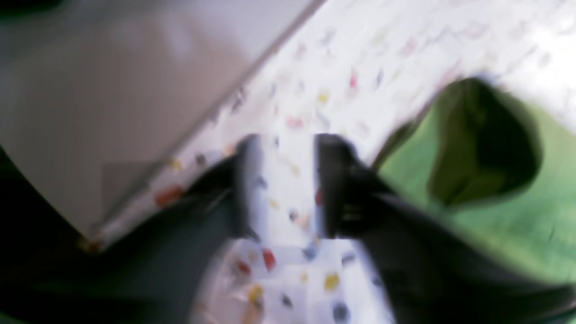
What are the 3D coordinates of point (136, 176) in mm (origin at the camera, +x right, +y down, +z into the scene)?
(-112, 9, 174)

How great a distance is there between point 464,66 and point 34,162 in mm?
338

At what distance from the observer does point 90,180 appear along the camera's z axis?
174 mm

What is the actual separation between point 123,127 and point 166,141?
34mm

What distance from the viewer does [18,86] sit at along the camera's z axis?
0.181 m

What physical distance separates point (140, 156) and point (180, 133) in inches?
1.29

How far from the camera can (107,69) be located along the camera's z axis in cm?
18.5

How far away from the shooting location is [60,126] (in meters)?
0.179

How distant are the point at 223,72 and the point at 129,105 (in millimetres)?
74

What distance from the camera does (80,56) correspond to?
186mm

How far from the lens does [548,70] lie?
19.5 cm

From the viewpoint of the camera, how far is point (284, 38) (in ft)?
0.637

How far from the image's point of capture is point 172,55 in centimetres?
18.7

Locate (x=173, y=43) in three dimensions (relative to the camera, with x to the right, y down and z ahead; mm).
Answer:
(-93, -94, 188)

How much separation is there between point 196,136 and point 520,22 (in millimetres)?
281

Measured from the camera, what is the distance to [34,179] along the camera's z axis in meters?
0.175

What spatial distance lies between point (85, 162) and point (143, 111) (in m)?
0.055

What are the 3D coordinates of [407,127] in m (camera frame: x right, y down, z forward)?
(0.082, -0.027, 0.175)
